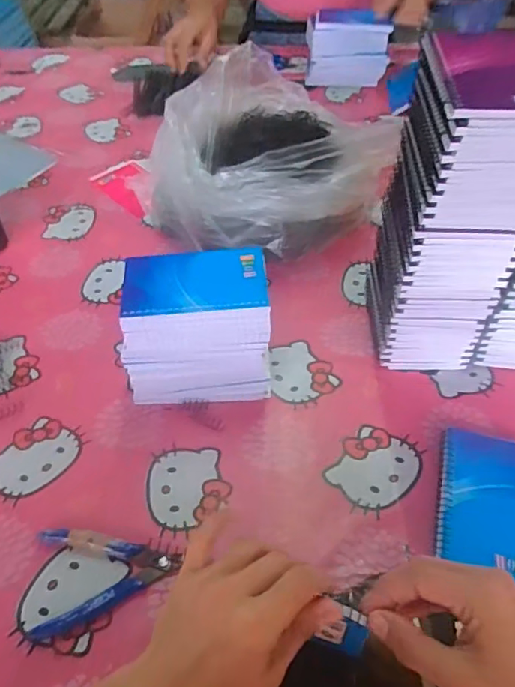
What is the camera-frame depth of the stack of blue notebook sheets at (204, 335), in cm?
53.2
